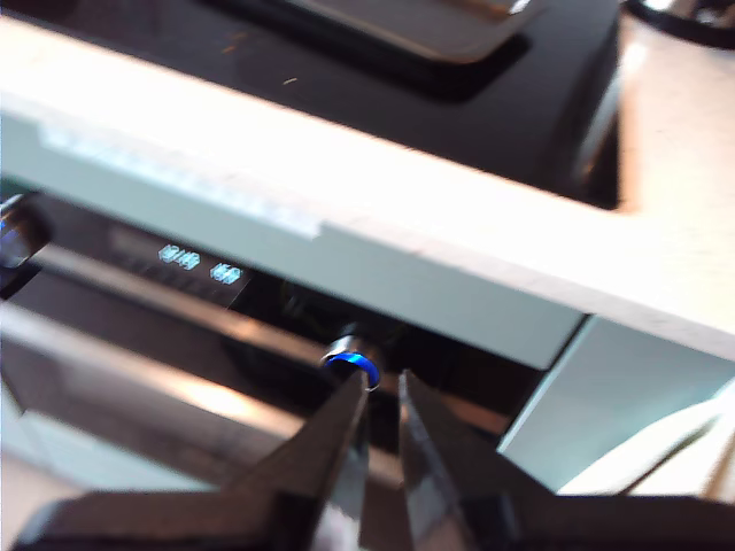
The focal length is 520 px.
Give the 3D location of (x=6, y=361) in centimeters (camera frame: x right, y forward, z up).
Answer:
(-42.2, 60.1, -9.8)

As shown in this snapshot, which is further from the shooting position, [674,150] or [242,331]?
[242,331]

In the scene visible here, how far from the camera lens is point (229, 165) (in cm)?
31.6

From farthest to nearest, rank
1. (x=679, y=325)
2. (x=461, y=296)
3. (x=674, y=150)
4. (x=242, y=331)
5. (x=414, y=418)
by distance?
1. (x=242, y=331)
2. (x=674, y=150)
3. (x=461, y=296)
4. (x=679, y=325)
5. (x=414, y=418)

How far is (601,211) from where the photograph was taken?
31.5 cm

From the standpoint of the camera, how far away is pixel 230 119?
1.156 ft

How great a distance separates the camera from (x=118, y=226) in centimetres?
43.0

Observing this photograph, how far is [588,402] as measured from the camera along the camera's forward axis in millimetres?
359

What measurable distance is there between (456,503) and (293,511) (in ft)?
0.09

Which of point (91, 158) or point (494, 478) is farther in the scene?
point (91, 158)

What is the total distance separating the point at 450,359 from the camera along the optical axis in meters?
0.40

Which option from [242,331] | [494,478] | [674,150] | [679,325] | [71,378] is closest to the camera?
[494,478]

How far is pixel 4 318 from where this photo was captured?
0.52m

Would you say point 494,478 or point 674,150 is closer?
point 494,478

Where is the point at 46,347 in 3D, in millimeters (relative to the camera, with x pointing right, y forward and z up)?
(-320, 512, -70)

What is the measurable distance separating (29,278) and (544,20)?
59.7cm

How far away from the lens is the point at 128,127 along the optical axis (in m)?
0.34

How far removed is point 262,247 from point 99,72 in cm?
16.9

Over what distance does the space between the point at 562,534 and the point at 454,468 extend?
0.03 meters

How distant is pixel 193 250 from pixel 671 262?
1.095 feet

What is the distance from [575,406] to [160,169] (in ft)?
1.10

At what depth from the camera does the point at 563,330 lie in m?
0.32

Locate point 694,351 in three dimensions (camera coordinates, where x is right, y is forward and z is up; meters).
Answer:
(0.177, 0.292, -0.042)
